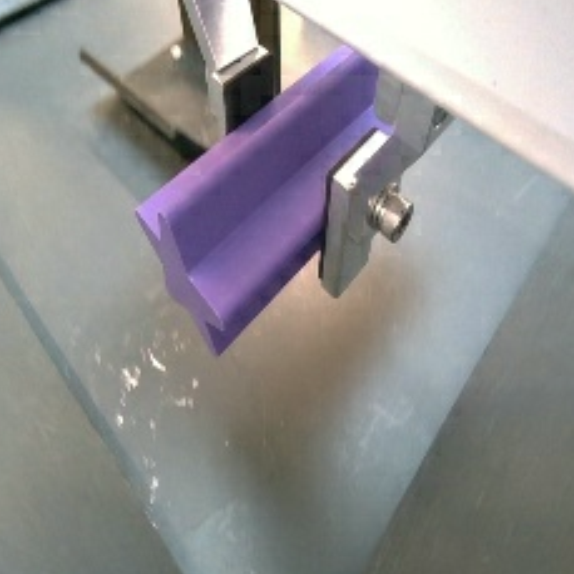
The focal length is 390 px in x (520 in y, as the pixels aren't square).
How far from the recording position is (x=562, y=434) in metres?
0.15

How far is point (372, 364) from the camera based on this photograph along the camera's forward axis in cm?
21.4

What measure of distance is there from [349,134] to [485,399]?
116 mm

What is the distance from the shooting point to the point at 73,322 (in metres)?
0.23

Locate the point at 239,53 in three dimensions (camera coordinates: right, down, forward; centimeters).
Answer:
(-1.6, -5.7, 12.7)

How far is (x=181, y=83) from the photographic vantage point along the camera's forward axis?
330 mm

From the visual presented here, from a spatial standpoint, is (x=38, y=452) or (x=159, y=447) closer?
(x=38, y=452)

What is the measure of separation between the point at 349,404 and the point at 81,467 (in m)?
0.13

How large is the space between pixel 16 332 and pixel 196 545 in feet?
0.43

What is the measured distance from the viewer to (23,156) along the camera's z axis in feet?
0.99

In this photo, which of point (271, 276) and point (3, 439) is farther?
point (3, 439)

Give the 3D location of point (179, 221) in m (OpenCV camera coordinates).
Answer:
(-0.029, -0.013, 0.104)

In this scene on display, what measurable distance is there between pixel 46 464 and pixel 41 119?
0.26 metres

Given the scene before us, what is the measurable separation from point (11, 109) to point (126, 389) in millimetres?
254

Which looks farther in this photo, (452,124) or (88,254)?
(452,124)

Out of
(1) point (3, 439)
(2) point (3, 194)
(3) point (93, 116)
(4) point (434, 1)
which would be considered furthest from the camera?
(3) point (93, 116)

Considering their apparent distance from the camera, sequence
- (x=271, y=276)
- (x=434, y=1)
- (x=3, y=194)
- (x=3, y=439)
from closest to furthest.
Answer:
(x=434, y=1), (x=271, y=276), (x=3, y=439), (x=3, y=194)

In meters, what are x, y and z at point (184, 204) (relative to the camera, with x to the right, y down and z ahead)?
(-0.028, -0.017, 0.104)

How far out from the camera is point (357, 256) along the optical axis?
5.00 inches

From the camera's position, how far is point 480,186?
0.28 meters

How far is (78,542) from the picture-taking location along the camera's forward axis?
14.5 cm

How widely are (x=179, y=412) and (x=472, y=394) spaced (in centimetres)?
14.8

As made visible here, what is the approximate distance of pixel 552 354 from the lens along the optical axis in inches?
6.97
